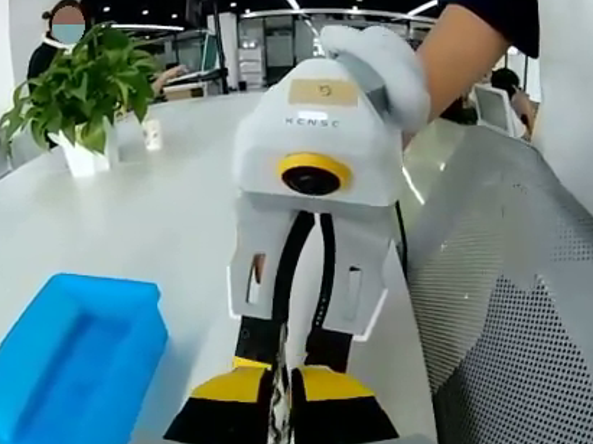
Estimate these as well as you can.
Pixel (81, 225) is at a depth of 39 centimetres.
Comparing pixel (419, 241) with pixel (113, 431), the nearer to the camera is pixel (113, 431).
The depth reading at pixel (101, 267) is 30 centimetres.
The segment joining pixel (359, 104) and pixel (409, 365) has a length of 19 centimetres.
